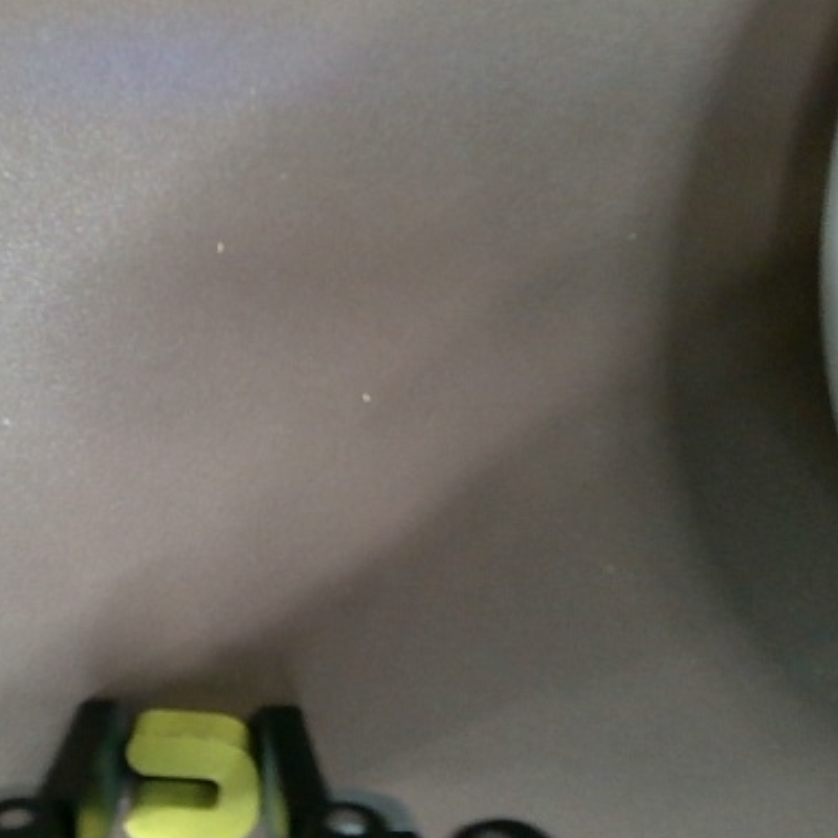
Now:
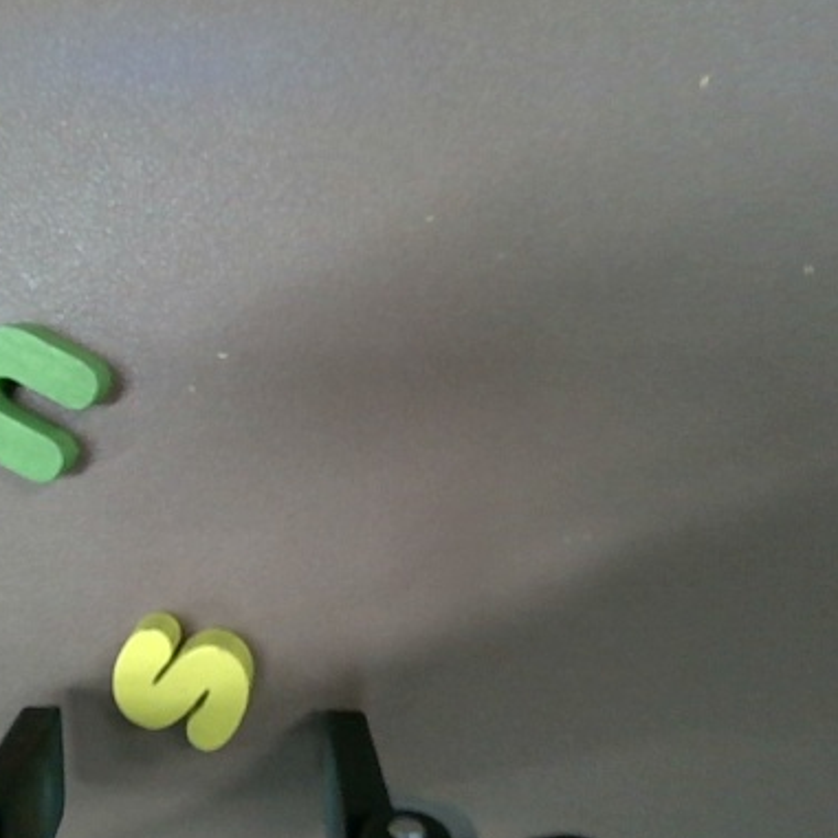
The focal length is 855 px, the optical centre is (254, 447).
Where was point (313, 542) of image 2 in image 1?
out of view
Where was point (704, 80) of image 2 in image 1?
[222, 243]
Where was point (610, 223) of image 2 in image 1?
[174, 390]
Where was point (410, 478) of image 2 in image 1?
[62, 655]
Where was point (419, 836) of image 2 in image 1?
on the gripper
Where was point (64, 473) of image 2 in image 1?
out of view
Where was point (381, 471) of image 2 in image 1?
[35, 655]
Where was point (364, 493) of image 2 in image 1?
[25, 677]
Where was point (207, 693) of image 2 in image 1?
out of view
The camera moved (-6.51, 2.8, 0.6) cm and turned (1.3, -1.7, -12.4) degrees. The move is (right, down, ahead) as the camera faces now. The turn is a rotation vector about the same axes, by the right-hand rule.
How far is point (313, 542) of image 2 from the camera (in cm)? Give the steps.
Same point in image 1: out of view, so can't triangulate
Estimated depth ≈ 15.3 cm
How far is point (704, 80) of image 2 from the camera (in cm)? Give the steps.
Same point in image 1: (222, 243)
Lens distortion: small
With the camera's turn undone = (222, 243) rotated by (-1.3, 1.7, 12.4) degrees = (290, 264)
Disparity in x = 290 - 704 = -414 px
Pixels from centre = 290 - 254 = 36 px
Depth = (focal length · move right - pixels from centre · move ahead) / disparity = (855 · (-6.51) - 36 · 0.6) / (-414) = (-5566.05 - 21.6) / (-414) = -5587.65 / (-414) = 13.5 cm
